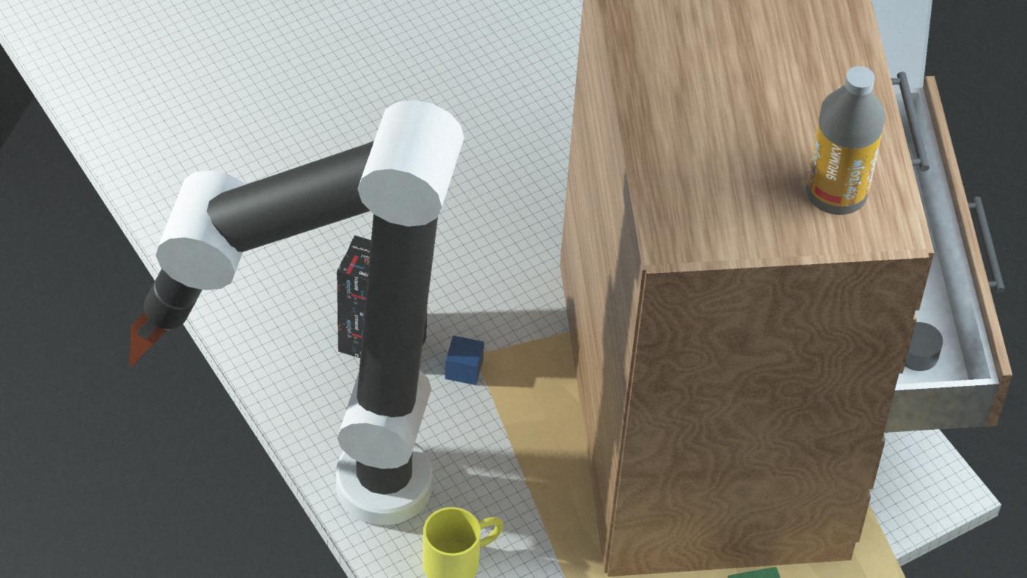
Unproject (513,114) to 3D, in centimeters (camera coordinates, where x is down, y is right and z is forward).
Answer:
(-24.8, -0.1, 394.6)

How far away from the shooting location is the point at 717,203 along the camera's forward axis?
3058 millimetres

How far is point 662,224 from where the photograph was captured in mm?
3036

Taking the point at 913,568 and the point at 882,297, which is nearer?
the point at 882,297

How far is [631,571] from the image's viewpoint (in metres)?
3.481

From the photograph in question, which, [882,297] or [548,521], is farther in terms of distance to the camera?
[548,521]

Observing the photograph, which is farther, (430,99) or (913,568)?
(913,568)

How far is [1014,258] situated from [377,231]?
215.7 cm

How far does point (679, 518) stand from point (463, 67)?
0.894 m

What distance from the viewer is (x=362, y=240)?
3572mm

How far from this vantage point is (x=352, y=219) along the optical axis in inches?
150.29

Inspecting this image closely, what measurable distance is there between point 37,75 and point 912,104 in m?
1.349

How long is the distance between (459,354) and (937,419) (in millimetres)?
662

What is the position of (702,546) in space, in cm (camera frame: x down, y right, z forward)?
(32.0, 23.4, 345.1)

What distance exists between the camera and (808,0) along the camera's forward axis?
325.1cm

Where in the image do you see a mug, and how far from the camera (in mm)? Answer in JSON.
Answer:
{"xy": [455, 543], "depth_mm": 3501}

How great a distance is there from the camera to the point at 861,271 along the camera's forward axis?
3031mm

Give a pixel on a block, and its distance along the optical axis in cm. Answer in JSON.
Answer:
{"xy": [464, 360], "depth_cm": 362.7}

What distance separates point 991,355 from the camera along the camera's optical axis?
329.2 centimetres
